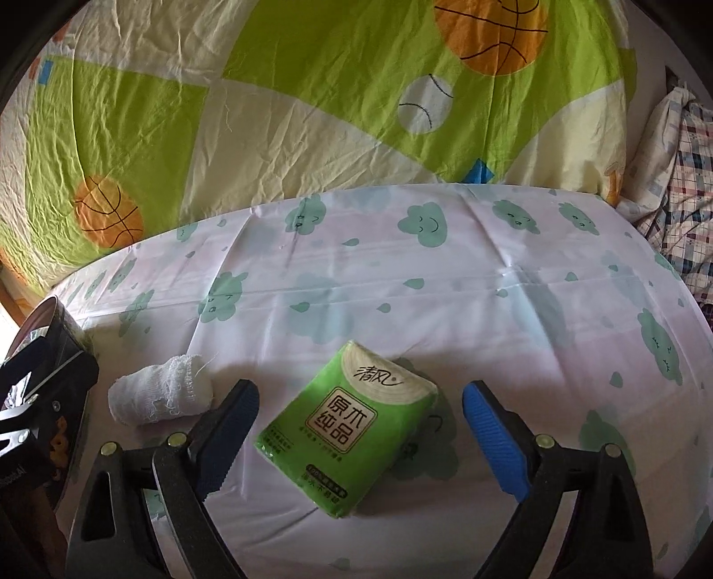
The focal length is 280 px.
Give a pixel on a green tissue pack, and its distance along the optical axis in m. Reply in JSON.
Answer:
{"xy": [352, 427], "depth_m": 0.097}

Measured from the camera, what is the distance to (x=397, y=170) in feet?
0.930

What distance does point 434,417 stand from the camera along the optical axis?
0.122 metres

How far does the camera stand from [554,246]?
0.637ft

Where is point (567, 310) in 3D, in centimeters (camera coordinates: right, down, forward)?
(14.3, 0.3, 14.9)

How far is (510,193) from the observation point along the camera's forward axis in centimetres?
26.1

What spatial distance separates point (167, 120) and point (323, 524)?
0.375 metres

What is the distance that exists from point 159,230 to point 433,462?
0.437 m

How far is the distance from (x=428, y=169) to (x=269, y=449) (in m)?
0.306

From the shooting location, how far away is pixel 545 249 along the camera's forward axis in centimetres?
19.3

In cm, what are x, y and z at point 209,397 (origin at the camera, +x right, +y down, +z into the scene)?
(-8.4, 5.1, 13.1)

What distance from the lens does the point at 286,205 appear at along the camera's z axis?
0.295 metres

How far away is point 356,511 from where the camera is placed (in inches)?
3.79

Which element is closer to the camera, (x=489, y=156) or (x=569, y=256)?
(x=569, y=256)

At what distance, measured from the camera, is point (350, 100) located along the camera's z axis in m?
0.226

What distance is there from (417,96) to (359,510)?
1.095 feet

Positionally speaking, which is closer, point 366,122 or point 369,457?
point 369,457

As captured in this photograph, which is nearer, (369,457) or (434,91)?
(369,457)

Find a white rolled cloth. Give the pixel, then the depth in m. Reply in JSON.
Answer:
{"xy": [160, 396], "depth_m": 0.117}
